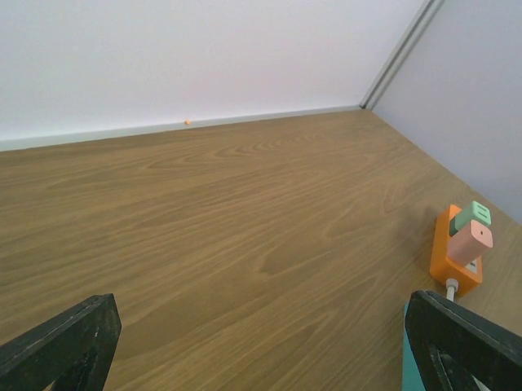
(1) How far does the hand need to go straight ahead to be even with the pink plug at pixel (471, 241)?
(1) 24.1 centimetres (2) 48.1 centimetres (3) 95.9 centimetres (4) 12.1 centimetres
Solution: (1) 24.1 centimetres
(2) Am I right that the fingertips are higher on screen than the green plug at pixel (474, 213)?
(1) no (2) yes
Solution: (1) no
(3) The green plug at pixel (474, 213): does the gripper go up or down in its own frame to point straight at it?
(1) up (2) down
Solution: (2) down
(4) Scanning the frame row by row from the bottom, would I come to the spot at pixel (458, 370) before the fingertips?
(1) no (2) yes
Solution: (2) yes
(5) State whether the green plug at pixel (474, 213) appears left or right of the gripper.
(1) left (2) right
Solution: (2) right
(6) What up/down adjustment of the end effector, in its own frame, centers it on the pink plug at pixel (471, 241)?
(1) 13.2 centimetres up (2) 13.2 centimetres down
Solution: (2) 13.2 centimetres down
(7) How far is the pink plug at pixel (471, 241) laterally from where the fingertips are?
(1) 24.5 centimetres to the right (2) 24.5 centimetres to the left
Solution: (1) 24.5 centimetres to the right
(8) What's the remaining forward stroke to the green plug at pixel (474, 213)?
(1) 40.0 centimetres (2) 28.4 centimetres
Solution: (2) 28.4 centimetres
